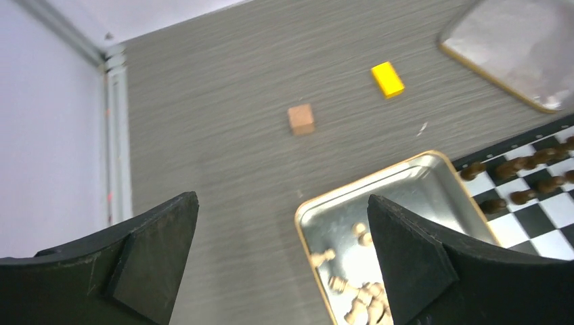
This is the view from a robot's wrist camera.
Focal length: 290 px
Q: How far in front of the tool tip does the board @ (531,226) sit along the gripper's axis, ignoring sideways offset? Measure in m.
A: Roughly 0.069 metres.
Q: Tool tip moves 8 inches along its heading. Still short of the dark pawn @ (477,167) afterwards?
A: no
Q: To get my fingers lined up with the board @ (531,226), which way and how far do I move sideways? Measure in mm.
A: 272 millimetres right to line up with the board @ (531,226).
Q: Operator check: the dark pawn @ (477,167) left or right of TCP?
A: Easy: right.
